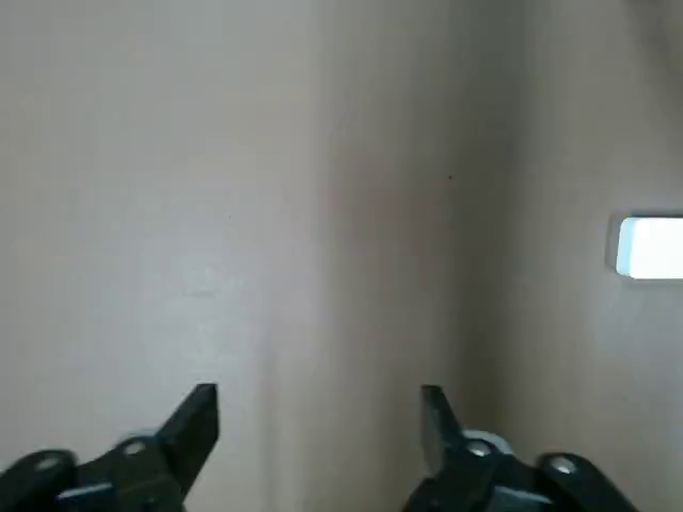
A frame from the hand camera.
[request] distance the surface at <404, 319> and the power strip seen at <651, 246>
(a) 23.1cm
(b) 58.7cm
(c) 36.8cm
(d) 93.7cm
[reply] (c) 36.8cm
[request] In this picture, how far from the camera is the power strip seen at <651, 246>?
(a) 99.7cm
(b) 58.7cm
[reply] (b) 58.7cm
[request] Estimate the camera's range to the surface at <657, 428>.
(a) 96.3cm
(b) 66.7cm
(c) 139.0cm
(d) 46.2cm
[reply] (b) 66.7cm
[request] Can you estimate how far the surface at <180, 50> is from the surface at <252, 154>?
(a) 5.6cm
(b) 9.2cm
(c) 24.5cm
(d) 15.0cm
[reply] (d) 15.0cm
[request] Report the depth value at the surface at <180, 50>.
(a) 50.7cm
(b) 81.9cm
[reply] (a) 50.7cm
